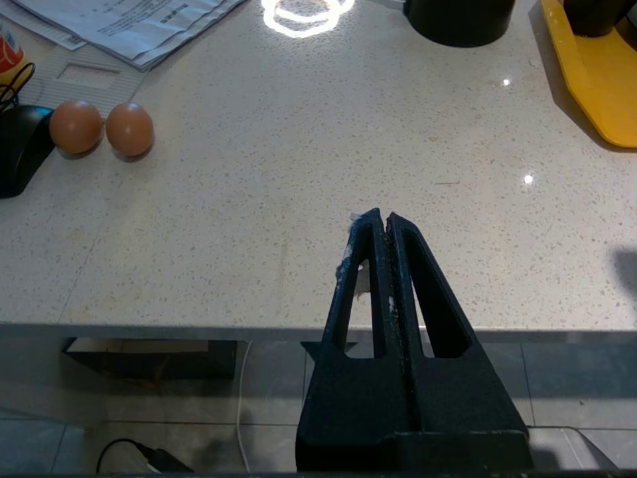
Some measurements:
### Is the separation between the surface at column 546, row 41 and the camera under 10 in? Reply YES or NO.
NO

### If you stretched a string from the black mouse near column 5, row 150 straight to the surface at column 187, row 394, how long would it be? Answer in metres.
The surface at column 187, row 394 lies at a distance from the black mouse near column 5, row 150 of about 0.837 m.

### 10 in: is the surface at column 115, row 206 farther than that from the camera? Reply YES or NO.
YES

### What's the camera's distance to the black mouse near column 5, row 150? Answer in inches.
The distance between the lens and the black mouse near column 5, row 150 is 17.9 in.

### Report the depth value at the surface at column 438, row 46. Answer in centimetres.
The camera is separated from the surface at column 438, row 46 by 53.5 cm.

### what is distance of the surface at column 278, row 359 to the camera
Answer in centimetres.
The depth of the surface at column 278, row 359 is 116.2 cm.

